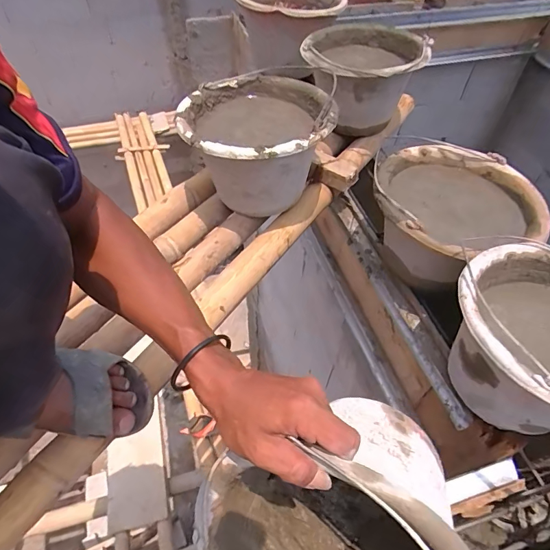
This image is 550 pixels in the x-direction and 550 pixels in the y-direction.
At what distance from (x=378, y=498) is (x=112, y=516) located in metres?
1.928

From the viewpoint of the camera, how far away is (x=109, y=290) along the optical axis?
1.152 feet

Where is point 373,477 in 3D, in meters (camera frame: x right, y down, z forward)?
(0.067, 0.138, 0.272)

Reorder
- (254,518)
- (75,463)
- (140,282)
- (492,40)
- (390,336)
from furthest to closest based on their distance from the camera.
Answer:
(492,40) > (390,336) > (75,463) > (254,518) > (140,282)

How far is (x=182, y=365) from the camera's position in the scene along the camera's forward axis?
0.329m

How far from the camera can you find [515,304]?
1.813 feet

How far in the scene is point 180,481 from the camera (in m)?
2.029

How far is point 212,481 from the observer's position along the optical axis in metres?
0.354

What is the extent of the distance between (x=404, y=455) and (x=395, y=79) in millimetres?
625

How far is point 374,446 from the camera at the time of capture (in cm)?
35.0

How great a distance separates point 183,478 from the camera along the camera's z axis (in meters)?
2.053

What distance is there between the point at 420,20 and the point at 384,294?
3.740 ft

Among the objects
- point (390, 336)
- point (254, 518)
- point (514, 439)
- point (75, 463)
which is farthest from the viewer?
point (390, 336)

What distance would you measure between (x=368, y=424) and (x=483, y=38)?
5.521 ft

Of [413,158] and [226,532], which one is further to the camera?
[413,158]

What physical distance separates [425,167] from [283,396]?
1.776 feet

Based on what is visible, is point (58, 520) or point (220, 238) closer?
point (220, 238)

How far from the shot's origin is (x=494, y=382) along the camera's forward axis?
47.2 centimetres

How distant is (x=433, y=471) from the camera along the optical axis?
36.4cm

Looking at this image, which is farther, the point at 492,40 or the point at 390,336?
the point at 492,40

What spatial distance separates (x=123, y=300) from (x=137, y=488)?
1806 millimetres

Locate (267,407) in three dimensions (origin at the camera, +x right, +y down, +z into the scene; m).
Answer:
(-0.006, 0.096, 0.289)

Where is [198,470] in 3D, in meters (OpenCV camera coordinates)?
(-0.374, 0.953, 1.951)
